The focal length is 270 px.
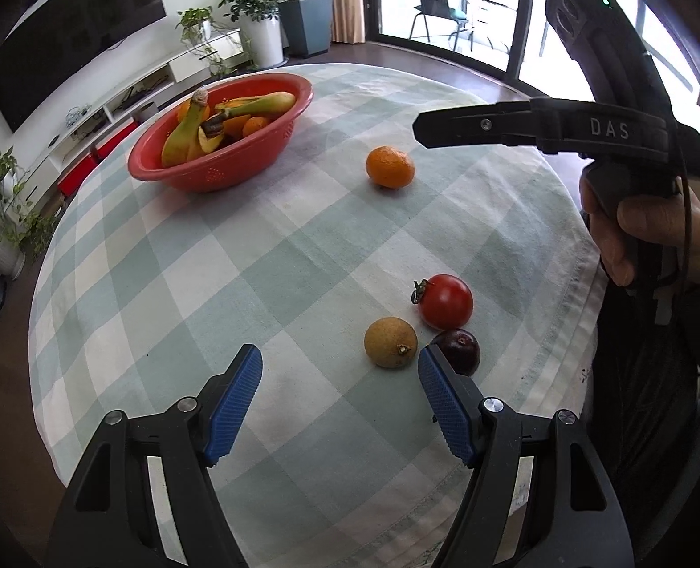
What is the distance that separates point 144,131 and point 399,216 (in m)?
0.466

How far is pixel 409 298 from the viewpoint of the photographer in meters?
0.166

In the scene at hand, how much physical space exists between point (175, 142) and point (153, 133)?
123 millimetres

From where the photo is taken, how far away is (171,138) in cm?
14.7

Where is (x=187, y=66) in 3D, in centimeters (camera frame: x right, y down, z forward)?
(-101.6, -137.9, 109.2)

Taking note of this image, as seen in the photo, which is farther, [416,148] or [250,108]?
[416,148]

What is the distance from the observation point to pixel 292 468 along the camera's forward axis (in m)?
0.120

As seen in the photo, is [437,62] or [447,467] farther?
[437,62]

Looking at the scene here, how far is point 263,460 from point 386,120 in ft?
1.049

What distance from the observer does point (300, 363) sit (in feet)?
0.491

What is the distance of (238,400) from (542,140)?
13.8cm

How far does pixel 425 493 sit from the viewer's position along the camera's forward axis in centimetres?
10.7

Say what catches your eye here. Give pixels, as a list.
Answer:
- dark chair [441,15]

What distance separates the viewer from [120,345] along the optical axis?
0.152m

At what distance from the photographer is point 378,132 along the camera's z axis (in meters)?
0.247

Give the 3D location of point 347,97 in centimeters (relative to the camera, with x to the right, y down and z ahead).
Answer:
(-0.1, -24.0, 29.4)

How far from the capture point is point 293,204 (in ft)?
0.673

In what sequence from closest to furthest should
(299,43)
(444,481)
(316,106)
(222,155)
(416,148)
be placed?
(444,481) < (222,155) < (416,148) < (316,106) < (299,43)
